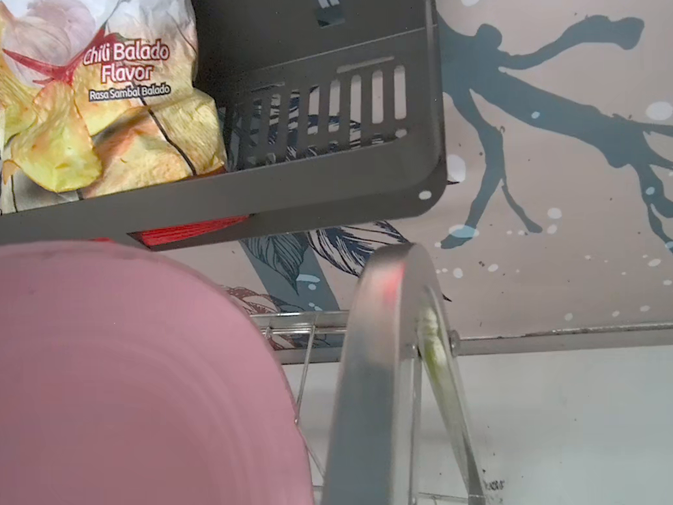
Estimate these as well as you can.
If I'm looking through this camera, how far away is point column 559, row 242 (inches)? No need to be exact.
18 in
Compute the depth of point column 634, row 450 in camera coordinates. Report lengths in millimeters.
404 mm
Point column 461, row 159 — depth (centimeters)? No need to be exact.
40 cm
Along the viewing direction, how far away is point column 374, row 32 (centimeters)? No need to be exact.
29 cm
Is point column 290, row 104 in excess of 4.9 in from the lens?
yep
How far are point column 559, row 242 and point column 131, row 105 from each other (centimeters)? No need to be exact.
40 cm
